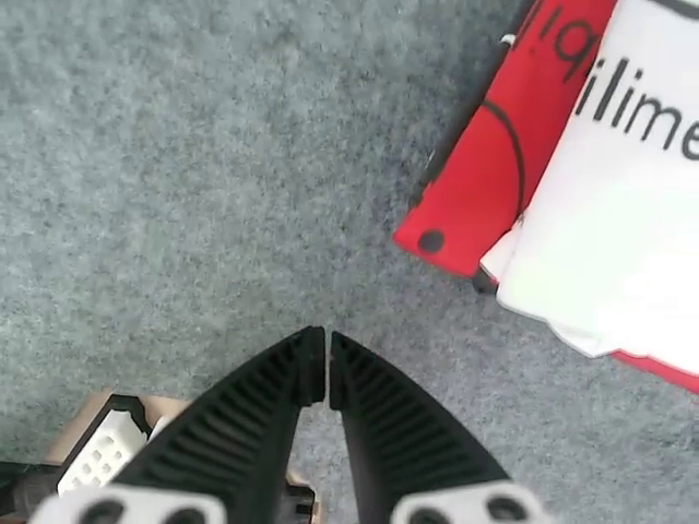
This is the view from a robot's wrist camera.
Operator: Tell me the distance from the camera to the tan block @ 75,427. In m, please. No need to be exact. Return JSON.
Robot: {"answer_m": 0.26}
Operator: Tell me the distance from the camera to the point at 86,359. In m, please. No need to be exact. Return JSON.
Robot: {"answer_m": 0.25}
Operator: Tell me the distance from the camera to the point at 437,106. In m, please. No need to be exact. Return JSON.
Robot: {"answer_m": 0.21}
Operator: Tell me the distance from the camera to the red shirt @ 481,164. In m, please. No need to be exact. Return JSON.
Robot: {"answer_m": 0.17}
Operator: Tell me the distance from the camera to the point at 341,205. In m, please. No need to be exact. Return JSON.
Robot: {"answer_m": 0.22}
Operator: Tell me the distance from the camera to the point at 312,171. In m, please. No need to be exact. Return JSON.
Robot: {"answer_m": 0.22}
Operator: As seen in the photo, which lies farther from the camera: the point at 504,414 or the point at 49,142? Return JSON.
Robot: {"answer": "point at 504,414"}
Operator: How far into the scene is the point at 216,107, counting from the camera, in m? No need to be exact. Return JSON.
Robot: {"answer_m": 0.21}
